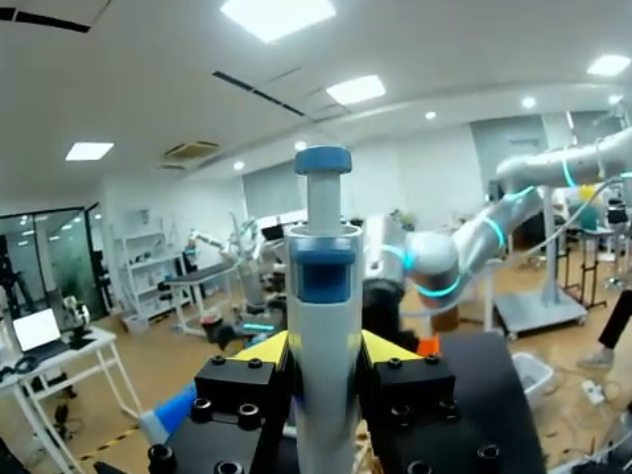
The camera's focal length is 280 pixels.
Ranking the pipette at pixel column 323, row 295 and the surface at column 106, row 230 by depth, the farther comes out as the surface at column 106, row 230.
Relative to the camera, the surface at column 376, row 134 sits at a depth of 4.95 m.
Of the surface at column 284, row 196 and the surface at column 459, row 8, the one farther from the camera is the surface at column 284, row 196.
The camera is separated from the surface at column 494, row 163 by 4.54 m.
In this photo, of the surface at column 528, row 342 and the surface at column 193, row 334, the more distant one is the surface at column 193, row 334.
